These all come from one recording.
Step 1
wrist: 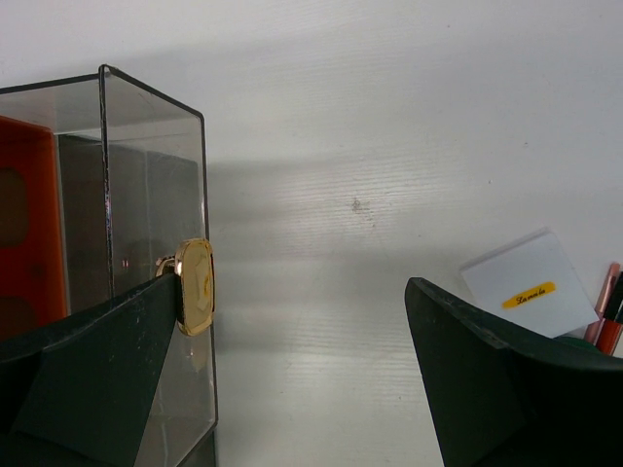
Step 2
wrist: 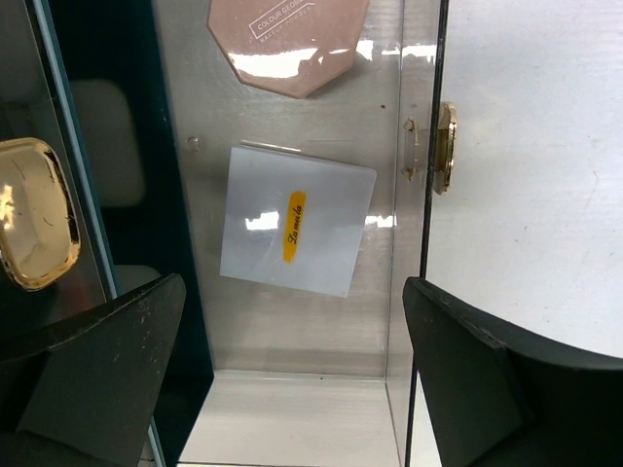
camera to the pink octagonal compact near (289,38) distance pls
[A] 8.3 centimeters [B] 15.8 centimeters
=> [B] 15.8 centimeters
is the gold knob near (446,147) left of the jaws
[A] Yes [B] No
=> [B] No
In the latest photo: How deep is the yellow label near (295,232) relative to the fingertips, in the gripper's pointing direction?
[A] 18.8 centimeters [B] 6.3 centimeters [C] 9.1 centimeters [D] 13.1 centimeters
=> [B] 6.3 centimeters
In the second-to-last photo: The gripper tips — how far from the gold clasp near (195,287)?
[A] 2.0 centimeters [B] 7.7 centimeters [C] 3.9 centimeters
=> [C] 3.9 centimeters
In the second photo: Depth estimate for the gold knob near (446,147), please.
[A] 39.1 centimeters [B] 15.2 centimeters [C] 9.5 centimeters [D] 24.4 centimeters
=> [B] 15.2 centimeters
